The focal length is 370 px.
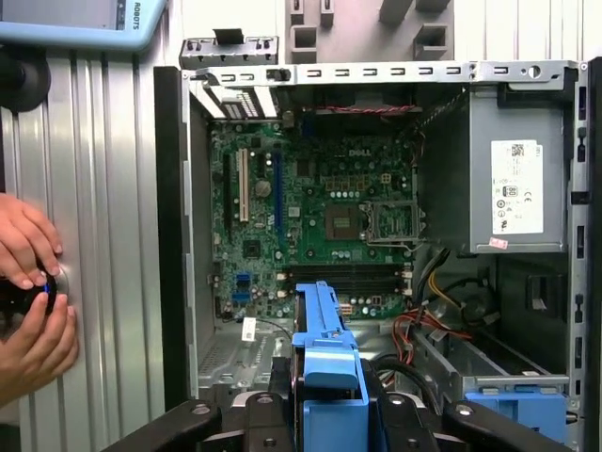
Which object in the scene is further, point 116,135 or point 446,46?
point 116,135

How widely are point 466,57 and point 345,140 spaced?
0.617 ft

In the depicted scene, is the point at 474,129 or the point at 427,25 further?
the point at 427,25

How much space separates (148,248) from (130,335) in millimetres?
118

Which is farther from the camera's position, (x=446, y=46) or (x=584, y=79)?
(x=446, y=46)

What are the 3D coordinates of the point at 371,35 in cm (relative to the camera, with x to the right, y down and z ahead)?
(8.6, -24.1, 45.5)

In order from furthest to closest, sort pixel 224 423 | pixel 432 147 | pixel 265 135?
pixel 265 135 > pixel 432 147 > pixel 224 423

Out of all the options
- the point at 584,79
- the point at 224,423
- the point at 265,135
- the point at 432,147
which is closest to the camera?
the point at 224,423

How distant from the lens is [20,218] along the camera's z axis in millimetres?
444

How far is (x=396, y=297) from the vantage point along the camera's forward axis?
1.502ft

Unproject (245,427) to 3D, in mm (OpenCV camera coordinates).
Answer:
(-15, 52, 98)

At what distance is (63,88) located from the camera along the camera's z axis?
0.470 meters

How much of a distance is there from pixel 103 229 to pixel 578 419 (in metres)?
0.541

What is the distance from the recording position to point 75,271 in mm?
481

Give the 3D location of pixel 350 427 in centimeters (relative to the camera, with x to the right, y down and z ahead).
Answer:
(1.5, 6.1, 11.5)

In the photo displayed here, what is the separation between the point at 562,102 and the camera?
0.299 meters

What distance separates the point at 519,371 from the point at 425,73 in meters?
0.274

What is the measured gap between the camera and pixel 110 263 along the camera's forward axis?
0.481 metres

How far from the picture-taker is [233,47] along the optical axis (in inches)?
13.19

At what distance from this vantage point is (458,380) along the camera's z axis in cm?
32.0

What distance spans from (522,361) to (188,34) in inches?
20.85

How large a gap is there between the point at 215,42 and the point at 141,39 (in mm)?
153

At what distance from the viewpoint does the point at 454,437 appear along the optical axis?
0.103 metres
